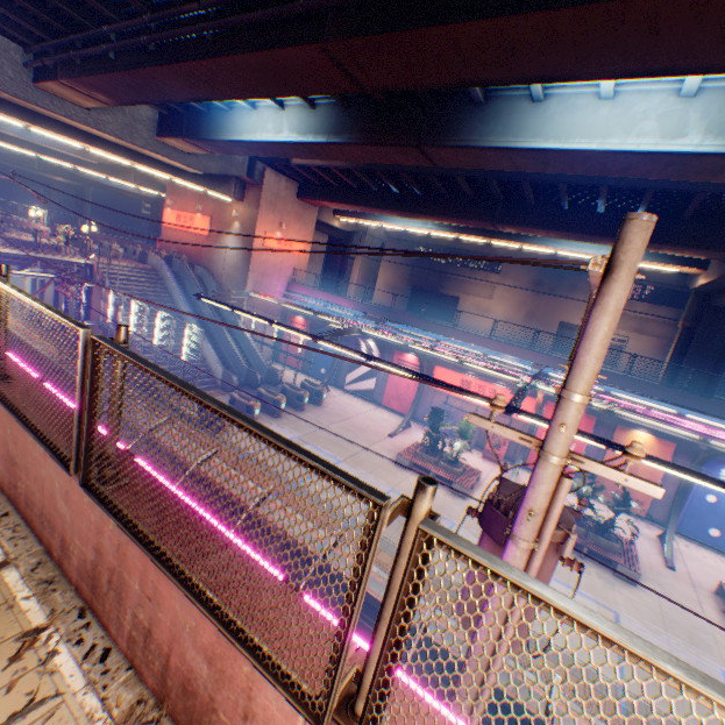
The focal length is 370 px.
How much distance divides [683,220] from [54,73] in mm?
28638

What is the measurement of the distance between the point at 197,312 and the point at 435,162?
20825mm

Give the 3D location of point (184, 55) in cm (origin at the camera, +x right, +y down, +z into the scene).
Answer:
(-521, -899, 1079)

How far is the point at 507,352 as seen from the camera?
23131mm

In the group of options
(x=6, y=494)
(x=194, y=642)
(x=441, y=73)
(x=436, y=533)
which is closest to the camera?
(x=436, y=533)

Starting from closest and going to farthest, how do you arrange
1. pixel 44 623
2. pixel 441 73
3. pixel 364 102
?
1. pixel 44 623
2. pixel 441 73
3. pixel 364 102

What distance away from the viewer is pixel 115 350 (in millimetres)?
2384

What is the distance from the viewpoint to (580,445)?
21.3m

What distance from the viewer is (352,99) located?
14.1 metres

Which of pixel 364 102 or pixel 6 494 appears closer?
pixel 6 494

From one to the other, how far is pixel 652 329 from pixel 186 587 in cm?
4469

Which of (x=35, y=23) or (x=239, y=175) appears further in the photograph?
(x=239, y=175)

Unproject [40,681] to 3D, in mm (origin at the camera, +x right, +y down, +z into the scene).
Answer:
(-2158, 2135, 2516)

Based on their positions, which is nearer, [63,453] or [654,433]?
[63,453]

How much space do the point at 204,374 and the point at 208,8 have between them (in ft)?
61.1

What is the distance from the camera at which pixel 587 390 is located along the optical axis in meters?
2.92

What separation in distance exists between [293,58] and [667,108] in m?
9.51

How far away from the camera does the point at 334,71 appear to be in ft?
30.6

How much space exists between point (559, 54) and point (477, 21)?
1.68m

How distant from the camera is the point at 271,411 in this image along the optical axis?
22136mm

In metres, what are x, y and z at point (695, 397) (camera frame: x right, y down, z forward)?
(16.62, 1.74, 18.64)

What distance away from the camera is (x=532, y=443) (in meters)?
3.33

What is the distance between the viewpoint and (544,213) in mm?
20873
